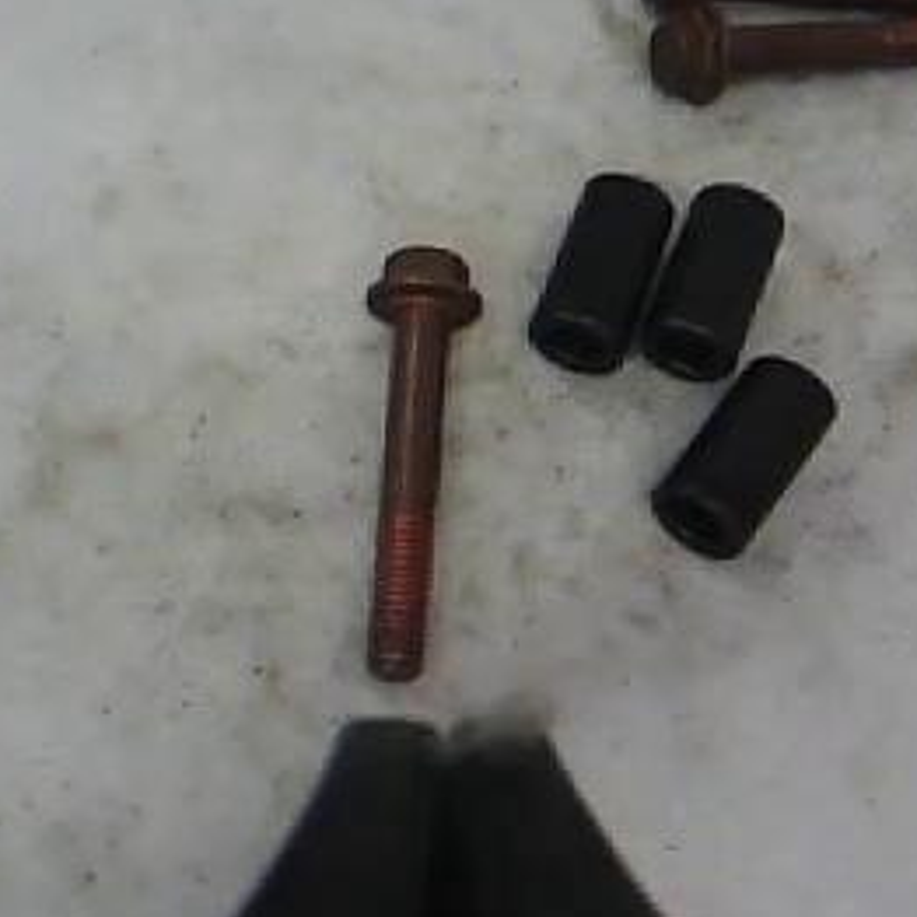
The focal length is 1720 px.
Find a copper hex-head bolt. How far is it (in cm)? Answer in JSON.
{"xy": [425, 295], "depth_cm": 29.4}
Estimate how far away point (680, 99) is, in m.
0.340
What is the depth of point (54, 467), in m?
0.282
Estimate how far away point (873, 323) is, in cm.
32.4
